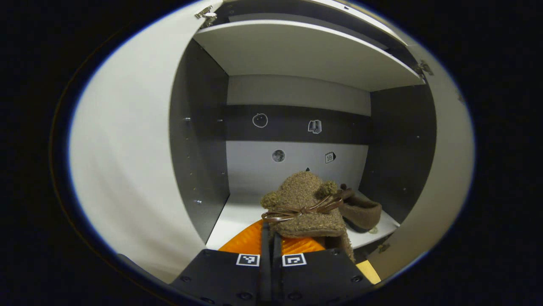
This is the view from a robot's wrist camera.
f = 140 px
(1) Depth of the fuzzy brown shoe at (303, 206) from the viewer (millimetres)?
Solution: 119 millimetres
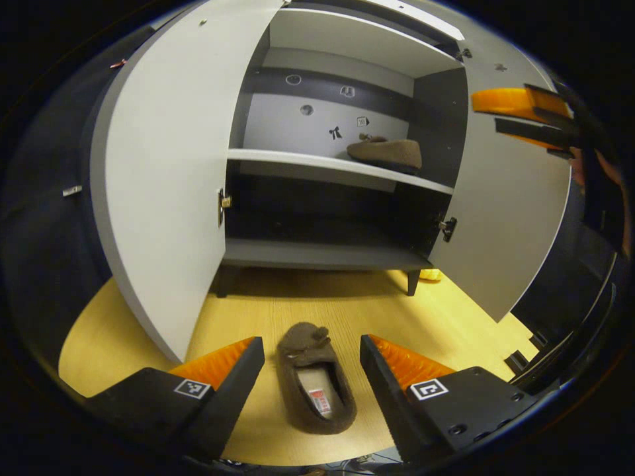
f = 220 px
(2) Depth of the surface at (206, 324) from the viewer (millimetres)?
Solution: 317 millimetres
